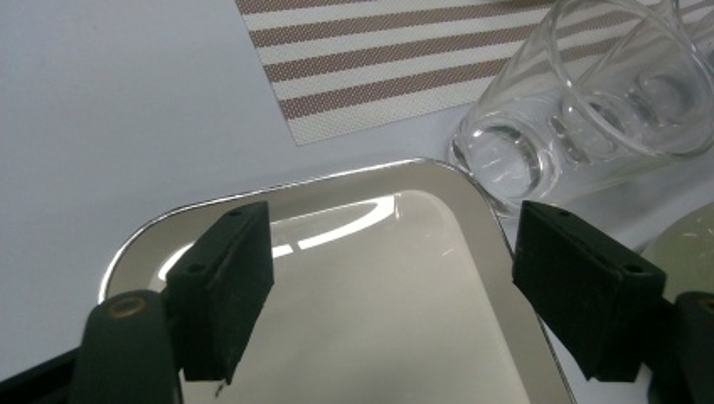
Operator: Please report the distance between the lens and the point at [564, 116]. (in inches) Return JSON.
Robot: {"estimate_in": 4.9}
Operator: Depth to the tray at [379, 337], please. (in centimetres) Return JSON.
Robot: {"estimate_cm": 15.4}
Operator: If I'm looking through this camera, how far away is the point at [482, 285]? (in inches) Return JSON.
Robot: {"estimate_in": 6.7}
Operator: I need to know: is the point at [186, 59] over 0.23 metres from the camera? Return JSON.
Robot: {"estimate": false}
